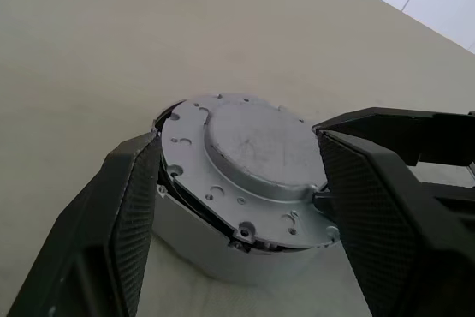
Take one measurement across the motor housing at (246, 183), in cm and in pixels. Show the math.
Physical size ≈ 9.2 cm
Edge pixels: (245, 284), (248, 95)
Size in the image = √((248 − 245)² + (284 − 95)²) = 189 px
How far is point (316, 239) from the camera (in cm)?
12.6
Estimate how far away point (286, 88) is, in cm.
29.5
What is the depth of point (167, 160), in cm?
13.6
